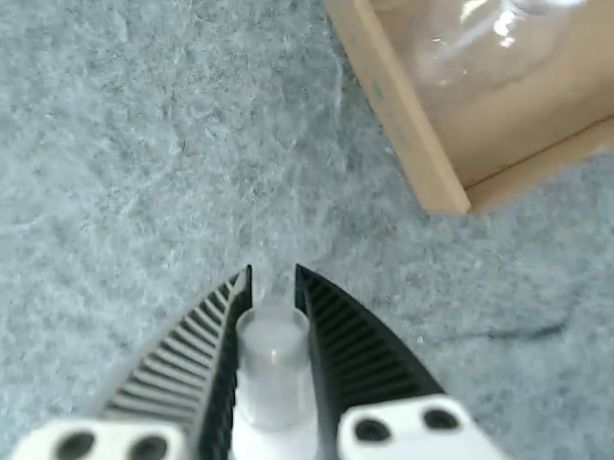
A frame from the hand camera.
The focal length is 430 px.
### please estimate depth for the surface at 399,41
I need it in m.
Approximately 0.214 m.

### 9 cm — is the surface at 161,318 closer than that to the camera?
No.

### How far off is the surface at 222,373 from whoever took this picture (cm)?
Approximately 9.4 cm.

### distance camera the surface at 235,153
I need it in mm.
Approximately 211 mm.

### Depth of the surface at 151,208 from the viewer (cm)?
Approximately 21.2 cm.

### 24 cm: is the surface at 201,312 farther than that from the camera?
No.

